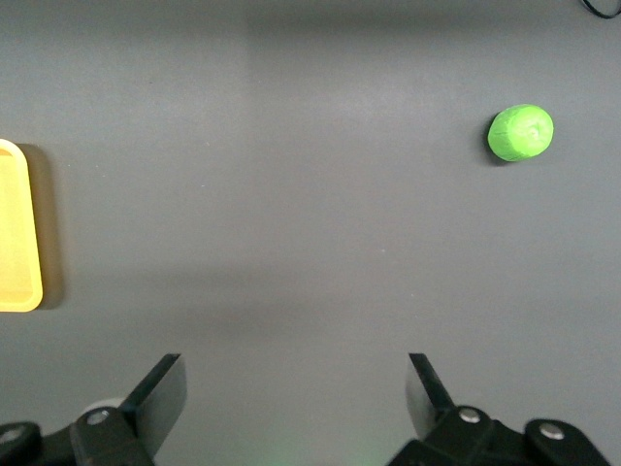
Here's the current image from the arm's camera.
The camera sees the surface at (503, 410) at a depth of sixty-two centimetres.
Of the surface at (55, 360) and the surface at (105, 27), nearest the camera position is the surface at (105, 27).
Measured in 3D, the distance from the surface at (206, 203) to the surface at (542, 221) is fifty-one centimetres.
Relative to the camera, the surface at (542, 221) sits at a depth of fifty-six centimetres.
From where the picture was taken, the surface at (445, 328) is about sixty centimetres away.
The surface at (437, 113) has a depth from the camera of fifty-three centimetres.
